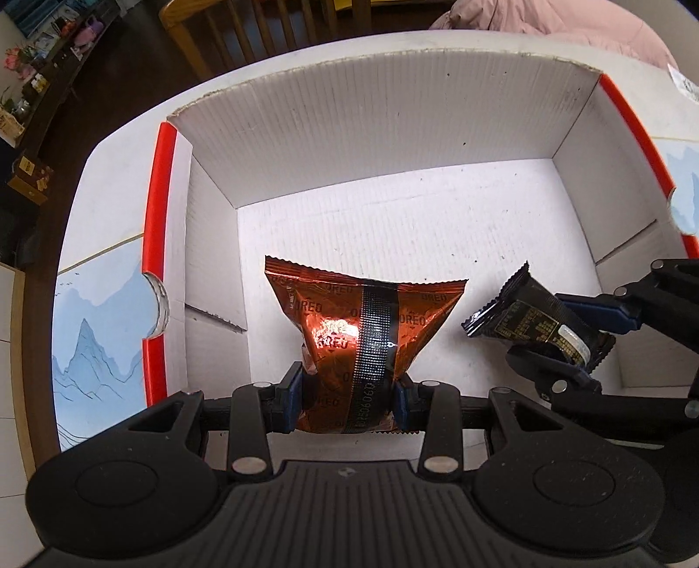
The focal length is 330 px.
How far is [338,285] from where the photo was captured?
0.13m

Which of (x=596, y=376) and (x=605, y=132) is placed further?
(x=596, y=376)

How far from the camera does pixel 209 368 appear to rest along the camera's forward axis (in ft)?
0.51

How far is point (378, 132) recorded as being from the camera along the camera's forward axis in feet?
0.63

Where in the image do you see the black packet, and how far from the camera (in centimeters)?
(529, 317), 14.7 centimeters

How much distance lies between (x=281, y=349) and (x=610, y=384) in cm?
24.6

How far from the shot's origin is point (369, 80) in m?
0.15

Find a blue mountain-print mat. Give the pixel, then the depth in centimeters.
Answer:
(96,332), 23.3 centimeters

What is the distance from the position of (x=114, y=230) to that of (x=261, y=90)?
0.22 metres

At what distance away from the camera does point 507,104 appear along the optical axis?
6.68 inches

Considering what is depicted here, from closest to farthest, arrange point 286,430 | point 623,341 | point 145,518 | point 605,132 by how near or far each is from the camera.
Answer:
1. point 145,518
2. point 286,430
3. point 605,132
4. point 623,341

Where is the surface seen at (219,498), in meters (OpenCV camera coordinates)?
(-0.024, 0.040, 0.050)

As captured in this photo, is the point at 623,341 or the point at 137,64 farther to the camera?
the point at 137,64

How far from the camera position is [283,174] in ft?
0.71

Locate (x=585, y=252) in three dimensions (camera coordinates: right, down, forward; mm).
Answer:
(189, -30, 205)

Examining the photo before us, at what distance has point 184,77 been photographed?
1.40 metres

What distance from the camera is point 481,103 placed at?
170mm

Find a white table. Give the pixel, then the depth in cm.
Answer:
(109, 144), 29.5 cm

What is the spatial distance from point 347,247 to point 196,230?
102 mm

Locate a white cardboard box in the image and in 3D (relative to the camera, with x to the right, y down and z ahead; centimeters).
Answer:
[393,131], at (3.1, -10.3, 19.2)

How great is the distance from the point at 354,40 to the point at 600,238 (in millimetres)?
319

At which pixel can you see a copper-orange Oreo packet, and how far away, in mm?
[363,332], 122 mm
